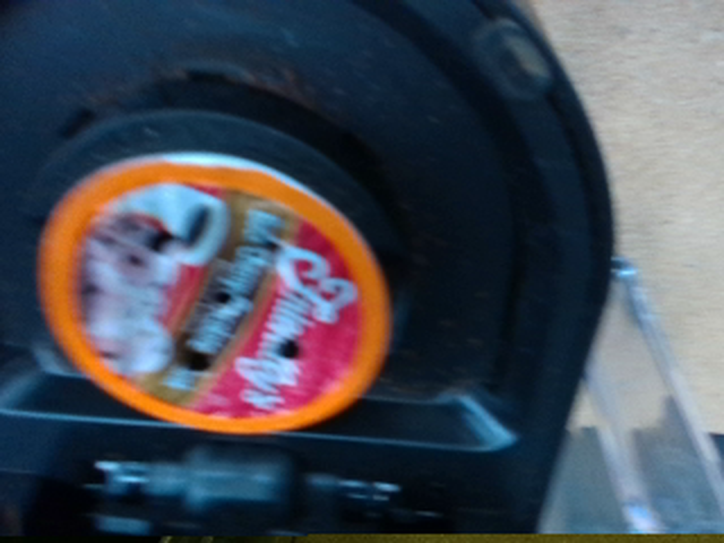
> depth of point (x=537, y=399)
Approx. 0.120 m.
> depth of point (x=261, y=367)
Approx. 0.110 m.
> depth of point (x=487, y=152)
Approx. 0.100 m.
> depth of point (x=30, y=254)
Approx. 0.118 m.
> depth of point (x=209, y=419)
Approx. 0.116 m.
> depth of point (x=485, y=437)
Approx. 0.128 m.
